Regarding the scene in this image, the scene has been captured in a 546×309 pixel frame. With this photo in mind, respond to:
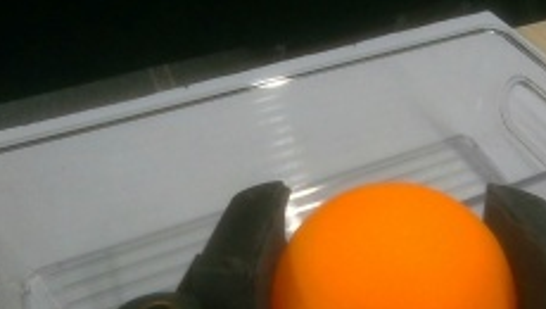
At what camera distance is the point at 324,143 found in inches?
10.51

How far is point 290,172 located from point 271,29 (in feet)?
3.537

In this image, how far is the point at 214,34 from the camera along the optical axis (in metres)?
1.268

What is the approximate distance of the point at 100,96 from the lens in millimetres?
1350

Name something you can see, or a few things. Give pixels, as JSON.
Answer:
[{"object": "ball", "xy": [392, 300]}]

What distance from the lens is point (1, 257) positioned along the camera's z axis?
22.9 centimetres

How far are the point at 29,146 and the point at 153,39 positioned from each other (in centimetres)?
104.8

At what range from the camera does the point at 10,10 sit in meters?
1.044

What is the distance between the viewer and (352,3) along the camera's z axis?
1.299 m

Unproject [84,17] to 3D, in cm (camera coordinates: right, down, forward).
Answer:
(-37.2, -27.1, 110.2)

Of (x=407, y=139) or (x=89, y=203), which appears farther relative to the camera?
(x=407, y=139)

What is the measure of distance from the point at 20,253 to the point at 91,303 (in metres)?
0.038

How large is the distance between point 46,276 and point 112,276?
0.100 ft

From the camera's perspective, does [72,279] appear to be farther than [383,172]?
No

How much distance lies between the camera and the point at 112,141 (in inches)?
8.73

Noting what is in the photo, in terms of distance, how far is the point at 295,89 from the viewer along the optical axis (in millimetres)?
236

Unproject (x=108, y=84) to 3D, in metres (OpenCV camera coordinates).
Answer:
(-0.408, -0.173, 1.369)

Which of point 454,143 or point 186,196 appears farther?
point 454,143
